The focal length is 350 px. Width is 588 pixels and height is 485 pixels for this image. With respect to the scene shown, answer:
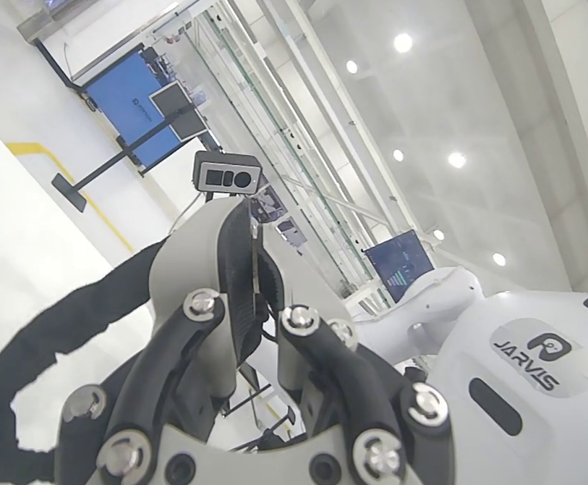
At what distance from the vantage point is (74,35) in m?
3.523

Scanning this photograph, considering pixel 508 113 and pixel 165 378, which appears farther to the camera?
pixel 508 113

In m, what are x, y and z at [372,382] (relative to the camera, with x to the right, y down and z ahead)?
(0.017, 0.030, 0.078)

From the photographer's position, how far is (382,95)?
199.32 inches

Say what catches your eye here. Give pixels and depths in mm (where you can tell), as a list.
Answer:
- cable (35, 349)
- key blade (255, 255): 122 mm

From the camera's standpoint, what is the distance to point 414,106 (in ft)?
15.944

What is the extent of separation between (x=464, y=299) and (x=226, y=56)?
5.718 metres

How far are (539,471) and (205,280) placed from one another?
0.361 metres

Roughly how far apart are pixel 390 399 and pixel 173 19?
488.0 centimetres

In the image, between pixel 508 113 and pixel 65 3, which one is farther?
pixel 508 113

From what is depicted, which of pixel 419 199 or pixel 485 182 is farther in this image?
pixel 419 199

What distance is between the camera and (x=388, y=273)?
13.817 ft

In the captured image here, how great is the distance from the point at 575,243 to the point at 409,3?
3811mm

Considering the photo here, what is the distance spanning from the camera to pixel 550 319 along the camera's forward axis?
1.267 ft

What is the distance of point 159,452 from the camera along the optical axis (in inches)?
2.45

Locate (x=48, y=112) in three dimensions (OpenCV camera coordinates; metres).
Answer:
(-2.220, -1.173, 2.790)

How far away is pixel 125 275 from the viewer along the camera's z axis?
23.3cm

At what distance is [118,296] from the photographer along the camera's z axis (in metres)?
0.232
